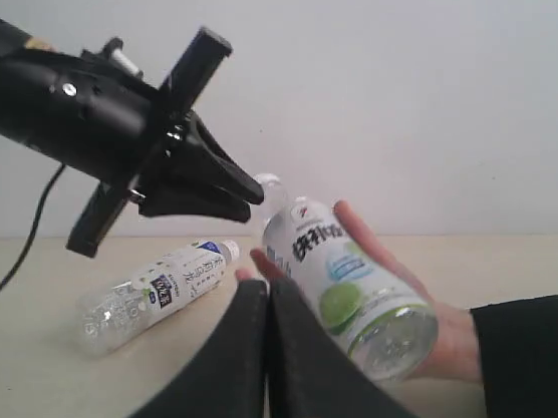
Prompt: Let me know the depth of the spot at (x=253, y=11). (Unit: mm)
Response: 626 mm.

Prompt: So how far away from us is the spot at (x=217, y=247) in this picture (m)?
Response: 0.62 m.

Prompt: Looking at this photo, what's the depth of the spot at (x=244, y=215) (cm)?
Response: 34 cm.

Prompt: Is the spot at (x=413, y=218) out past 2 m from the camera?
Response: No.

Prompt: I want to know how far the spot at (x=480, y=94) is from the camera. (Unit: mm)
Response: 608 mm.

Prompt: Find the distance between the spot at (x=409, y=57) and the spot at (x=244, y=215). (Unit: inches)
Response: 15 in.

